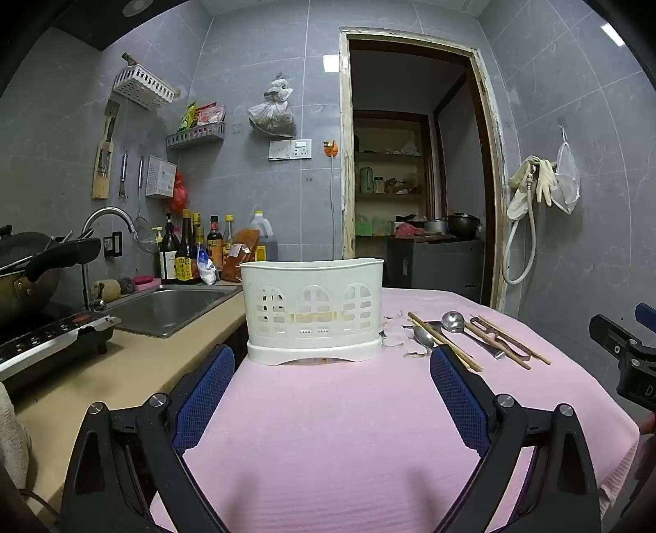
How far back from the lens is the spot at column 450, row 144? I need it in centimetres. 164.3 centimetres
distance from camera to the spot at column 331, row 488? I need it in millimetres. 122 millimetres
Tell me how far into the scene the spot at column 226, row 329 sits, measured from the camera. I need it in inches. 16.4 inches
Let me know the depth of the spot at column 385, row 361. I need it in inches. 12.2 inches
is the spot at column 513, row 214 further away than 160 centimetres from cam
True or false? false
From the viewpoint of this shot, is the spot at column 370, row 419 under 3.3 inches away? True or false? false
